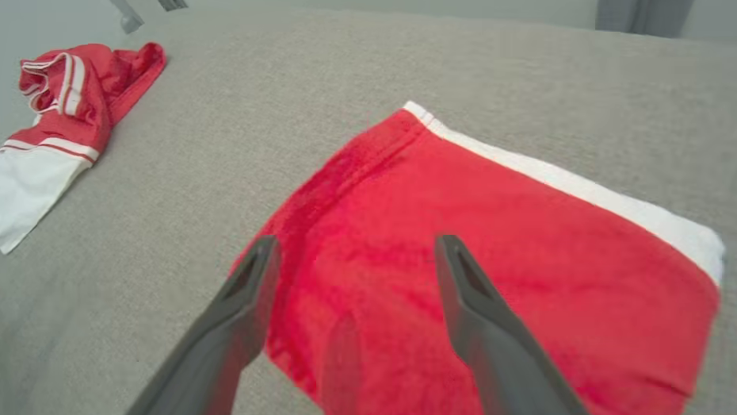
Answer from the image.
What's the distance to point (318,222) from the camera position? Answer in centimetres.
23.1cm
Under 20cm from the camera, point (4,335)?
No
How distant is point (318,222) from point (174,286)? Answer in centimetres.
10.7cm
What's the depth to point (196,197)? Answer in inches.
11.1in
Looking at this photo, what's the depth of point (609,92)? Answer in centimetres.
22.5cm
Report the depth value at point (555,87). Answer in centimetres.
23.6cm
